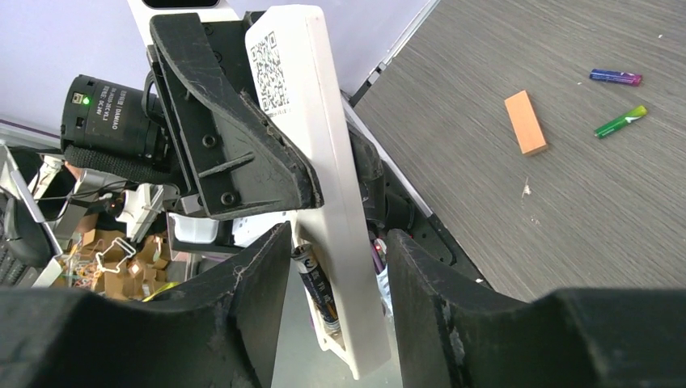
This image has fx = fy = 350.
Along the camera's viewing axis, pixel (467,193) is 437mm out.
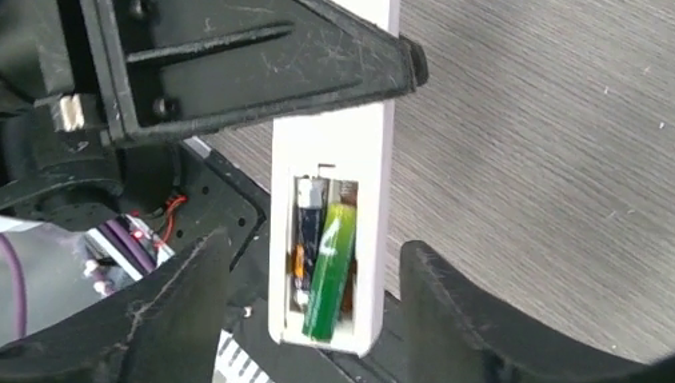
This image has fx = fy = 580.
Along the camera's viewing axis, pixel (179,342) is 98mm out.
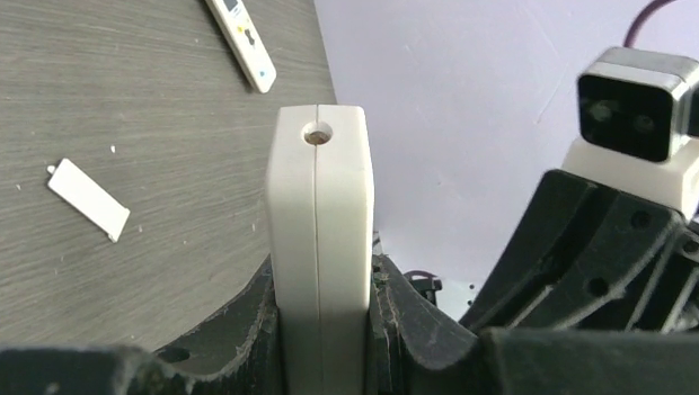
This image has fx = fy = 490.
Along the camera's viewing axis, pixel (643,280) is 194mm out.
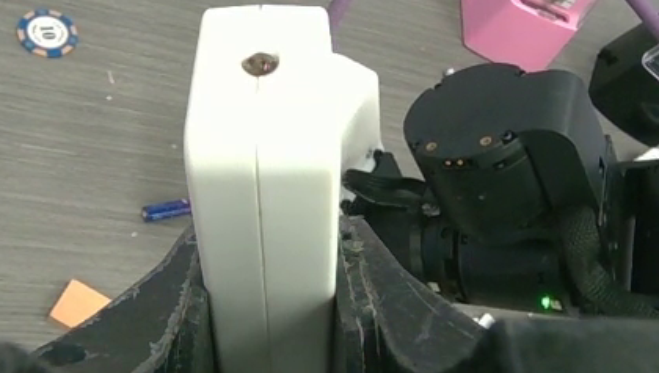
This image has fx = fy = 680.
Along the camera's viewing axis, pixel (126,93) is 473mm out.
